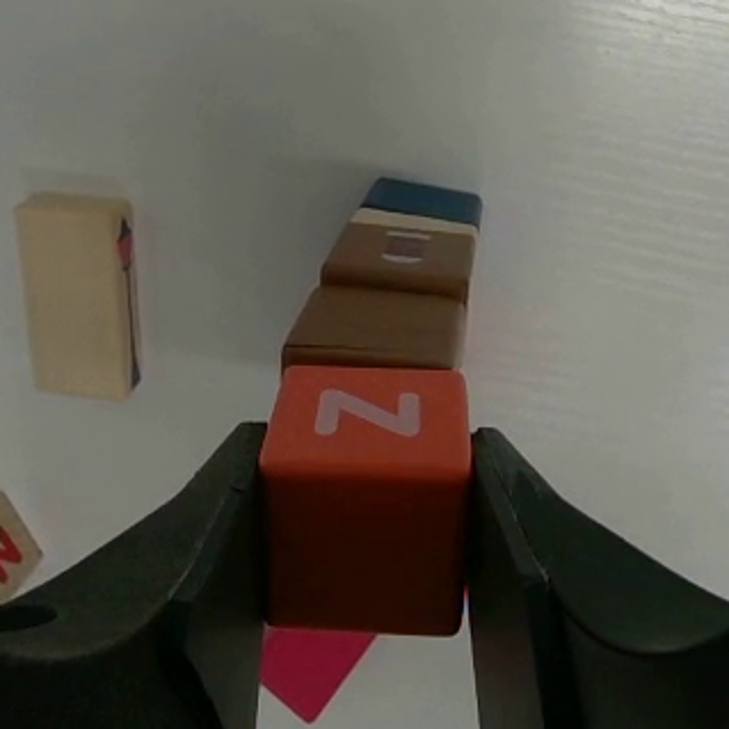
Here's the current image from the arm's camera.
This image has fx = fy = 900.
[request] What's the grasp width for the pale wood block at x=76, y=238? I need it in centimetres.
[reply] Probably around 3.2 cm.
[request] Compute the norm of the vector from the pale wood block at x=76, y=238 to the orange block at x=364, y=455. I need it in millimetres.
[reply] It comes to 160 mm.
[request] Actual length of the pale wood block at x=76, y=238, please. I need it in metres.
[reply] Looks like 0.061 m.
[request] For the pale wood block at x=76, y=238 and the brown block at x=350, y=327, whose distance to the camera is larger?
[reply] The pale wood block is deeper.
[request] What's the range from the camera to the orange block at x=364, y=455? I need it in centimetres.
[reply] Close to 12.2 cm.
